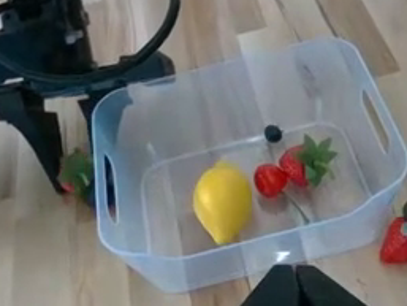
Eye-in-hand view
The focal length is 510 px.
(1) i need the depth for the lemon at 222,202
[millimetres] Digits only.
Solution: 357
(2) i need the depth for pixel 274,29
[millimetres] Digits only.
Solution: 502
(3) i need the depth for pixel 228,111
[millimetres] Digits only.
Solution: 448
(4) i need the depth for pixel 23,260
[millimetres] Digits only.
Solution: 399
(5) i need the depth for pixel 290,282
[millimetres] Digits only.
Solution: 92
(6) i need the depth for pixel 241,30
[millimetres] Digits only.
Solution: 510
